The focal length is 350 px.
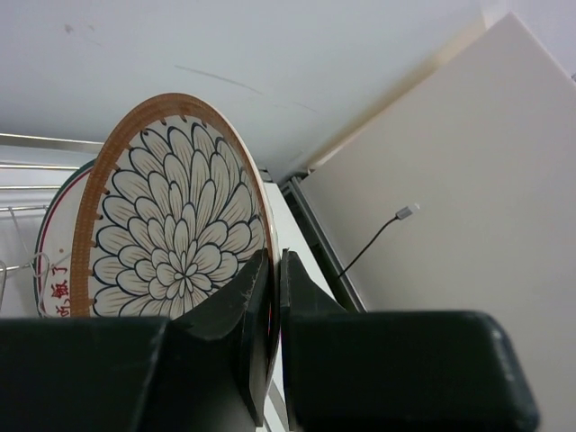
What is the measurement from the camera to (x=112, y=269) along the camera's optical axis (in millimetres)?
211

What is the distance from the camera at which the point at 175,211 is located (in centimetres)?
19.4

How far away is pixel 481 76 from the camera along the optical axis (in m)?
0.732

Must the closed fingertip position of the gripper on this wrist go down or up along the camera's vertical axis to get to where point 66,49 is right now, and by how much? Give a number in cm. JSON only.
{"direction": "up", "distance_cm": 19.8}

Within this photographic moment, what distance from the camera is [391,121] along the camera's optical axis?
847 mm

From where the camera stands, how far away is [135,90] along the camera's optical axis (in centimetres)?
47.2

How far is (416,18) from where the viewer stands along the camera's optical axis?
627 mm

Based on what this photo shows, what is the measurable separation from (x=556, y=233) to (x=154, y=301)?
0.750 metres

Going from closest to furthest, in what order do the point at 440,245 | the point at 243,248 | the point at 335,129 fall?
1. the point at 243,248
2. the point at 440,245
3. the point at 335,129

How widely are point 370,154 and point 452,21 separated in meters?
0.323

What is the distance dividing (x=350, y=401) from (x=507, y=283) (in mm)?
827

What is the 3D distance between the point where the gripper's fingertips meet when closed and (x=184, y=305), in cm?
6.8

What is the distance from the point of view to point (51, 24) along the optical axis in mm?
348

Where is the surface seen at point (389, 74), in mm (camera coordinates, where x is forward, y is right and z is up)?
(764, 213, 309)

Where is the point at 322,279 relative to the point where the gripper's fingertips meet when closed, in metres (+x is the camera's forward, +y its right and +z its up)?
(0.567, 0.070, -0.110)

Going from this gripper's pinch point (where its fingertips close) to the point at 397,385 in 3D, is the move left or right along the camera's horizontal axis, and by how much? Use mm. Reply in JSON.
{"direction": "right", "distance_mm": 16}

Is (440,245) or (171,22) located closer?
(171,22)

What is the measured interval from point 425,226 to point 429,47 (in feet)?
1.273

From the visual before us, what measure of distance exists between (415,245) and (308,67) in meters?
0.471

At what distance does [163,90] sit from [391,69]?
1.593 ft

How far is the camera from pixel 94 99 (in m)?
0.451

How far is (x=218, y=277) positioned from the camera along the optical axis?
0.569ft

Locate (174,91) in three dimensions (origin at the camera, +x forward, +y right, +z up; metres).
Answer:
(0.522, -0.174, 0.186)

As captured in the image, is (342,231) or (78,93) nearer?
(78,93)

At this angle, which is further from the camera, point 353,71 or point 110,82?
point 353,71

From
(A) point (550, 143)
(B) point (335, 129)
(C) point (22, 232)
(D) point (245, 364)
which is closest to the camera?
(D) point (245, 364)

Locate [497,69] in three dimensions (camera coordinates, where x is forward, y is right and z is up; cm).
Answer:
(71.6, 42.2, 30.0)
